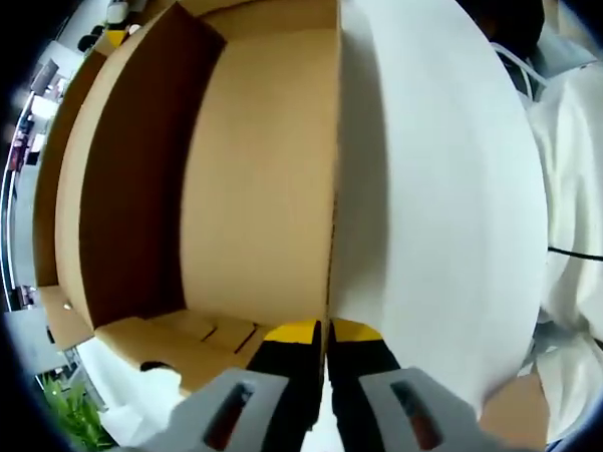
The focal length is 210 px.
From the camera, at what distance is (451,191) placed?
0.129 m

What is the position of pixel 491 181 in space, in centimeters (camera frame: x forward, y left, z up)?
(12.0, -15.7, 3.8)

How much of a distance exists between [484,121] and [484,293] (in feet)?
0.507

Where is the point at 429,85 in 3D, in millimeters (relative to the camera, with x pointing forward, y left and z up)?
(132, -112, 127)

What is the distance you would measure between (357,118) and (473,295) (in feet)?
0.562

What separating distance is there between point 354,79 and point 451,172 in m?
0.112

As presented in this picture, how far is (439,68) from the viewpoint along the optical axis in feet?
0.421

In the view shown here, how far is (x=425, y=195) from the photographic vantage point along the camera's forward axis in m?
0.134

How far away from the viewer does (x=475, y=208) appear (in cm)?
12.4

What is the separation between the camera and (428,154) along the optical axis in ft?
0.437

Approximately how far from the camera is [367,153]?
0.143 m

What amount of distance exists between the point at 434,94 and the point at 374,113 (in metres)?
0.066

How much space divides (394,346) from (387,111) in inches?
7.34

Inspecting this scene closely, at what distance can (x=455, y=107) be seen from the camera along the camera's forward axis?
0.127m

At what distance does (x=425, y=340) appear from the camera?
129 mm

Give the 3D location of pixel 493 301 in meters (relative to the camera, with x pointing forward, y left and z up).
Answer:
(0.117, -0.164, -0.066)

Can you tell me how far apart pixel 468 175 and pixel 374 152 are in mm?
81

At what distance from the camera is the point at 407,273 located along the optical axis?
0.135 meters
